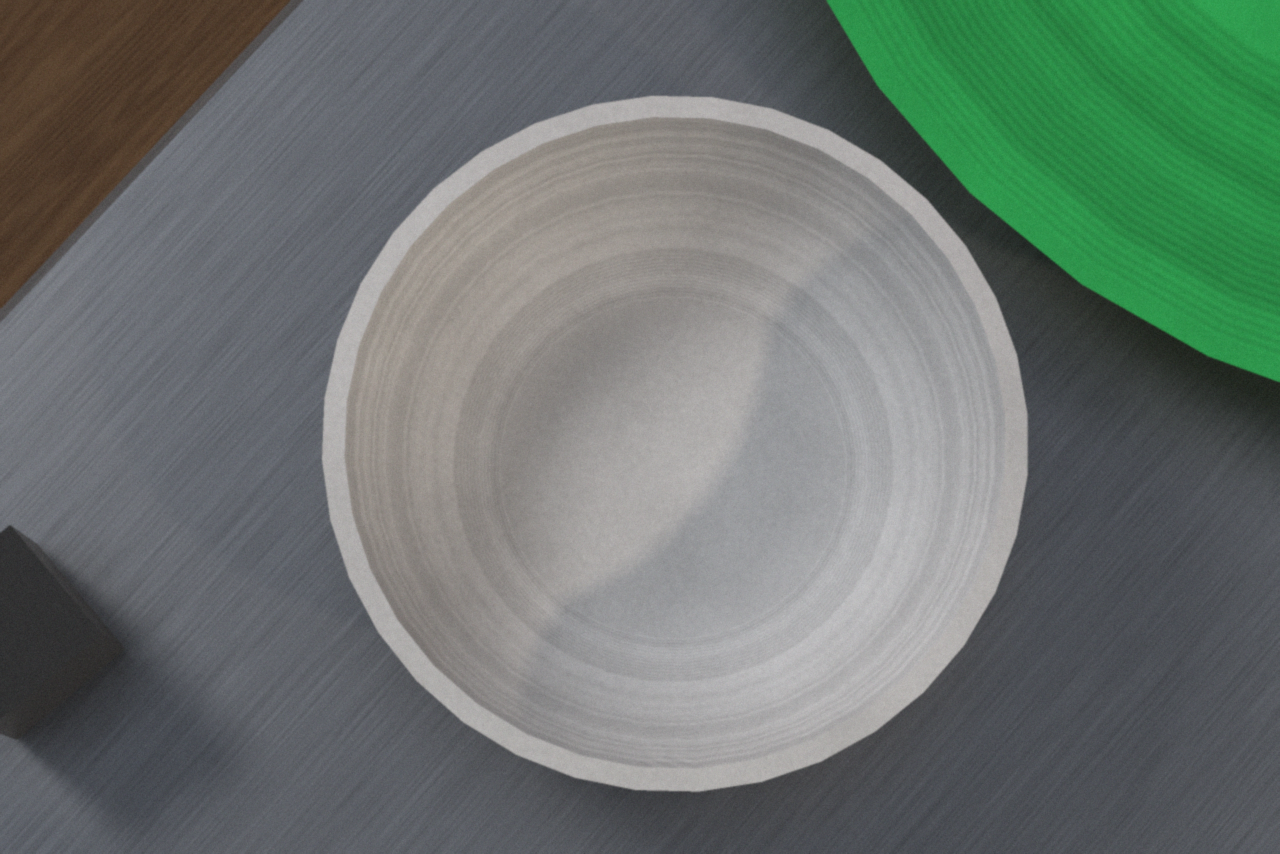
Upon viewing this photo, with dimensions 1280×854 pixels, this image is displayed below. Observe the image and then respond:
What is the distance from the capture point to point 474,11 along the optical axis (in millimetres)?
453

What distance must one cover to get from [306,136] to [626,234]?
0.05m

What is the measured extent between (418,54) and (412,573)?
8.1cm

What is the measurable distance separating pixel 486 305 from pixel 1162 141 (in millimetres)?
98

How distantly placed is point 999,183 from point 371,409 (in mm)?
92

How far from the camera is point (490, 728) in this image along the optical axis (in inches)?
15.98

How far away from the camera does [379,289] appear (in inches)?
16.38

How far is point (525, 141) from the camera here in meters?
0.42

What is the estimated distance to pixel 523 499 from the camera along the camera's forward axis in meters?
0.44

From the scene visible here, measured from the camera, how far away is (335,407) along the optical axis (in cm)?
41.3

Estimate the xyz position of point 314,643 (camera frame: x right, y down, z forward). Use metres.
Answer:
(-0.046, 0.031, 0.437)

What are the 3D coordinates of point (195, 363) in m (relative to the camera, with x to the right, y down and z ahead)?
(-0.064, -0.009, 0.444)

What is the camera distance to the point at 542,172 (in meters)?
0.42

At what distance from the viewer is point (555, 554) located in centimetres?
43.5

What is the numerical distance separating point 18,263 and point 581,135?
3.310ft

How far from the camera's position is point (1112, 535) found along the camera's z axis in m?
0.44

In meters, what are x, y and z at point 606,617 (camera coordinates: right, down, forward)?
(-0.005, 0.027, 0.433)

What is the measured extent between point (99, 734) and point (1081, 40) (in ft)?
0.56
